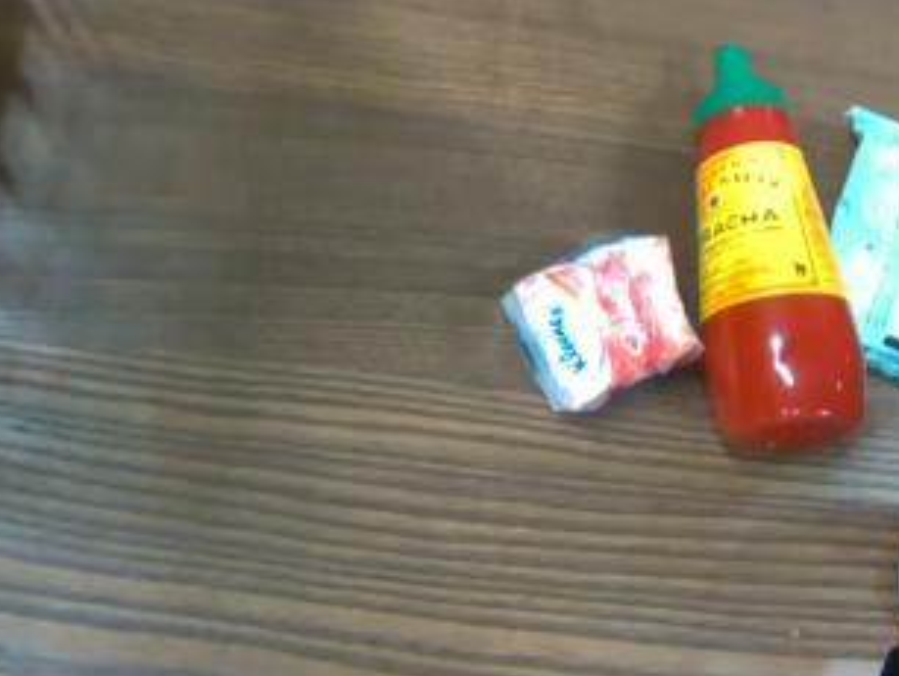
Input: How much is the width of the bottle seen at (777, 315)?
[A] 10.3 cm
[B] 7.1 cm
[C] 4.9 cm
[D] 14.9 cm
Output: C
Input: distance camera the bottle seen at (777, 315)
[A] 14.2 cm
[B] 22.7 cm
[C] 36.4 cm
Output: C
